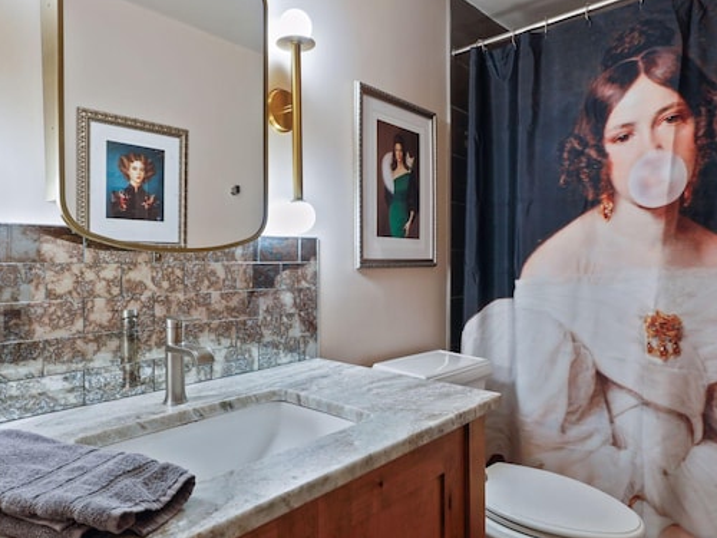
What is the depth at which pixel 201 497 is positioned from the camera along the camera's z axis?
0.64 meters

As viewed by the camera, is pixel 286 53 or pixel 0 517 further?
pixel 286 53

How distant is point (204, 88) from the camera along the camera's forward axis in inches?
48.1

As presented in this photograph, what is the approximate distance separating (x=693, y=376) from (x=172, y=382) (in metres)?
1.58

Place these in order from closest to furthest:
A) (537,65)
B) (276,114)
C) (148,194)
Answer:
(148,194) → (276,114) → (537,65)

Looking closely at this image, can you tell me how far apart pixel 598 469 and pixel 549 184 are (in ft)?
3.43

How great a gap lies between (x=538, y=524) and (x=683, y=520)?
650 mm

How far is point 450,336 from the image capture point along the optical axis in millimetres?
2219

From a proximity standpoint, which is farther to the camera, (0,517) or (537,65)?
(537,65)

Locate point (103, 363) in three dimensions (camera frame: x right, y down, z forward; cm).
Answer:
(-54, 20, 103)

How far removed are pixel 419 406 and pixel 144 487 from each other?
0.60 m

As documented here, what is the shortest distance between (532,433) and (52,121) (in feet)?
6.11

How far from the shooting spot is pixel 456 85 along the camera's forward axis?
2245 mm

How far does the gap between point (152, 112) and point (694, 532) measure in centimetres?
202

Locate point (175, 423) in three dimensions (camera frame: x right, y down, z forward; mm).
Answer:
(-365, 308, 978)

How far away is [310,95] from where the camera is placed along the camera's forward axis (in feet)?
5.06

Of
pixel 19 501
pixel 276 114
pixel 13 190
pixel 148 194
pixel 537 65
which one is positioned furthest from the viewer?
pixel 537 65

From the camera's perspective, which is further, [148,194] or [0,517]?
[148,194]

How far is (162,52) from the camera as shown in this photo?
113 cm

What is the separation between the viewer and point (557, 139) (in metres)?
1.93

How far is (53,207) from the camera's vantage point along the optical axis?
96 centimetres

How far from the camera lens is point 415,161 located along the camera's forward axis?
1.97 metres

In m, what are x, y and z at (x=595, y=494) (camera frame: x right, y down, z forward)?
(0.71, 0.68, 1.56)
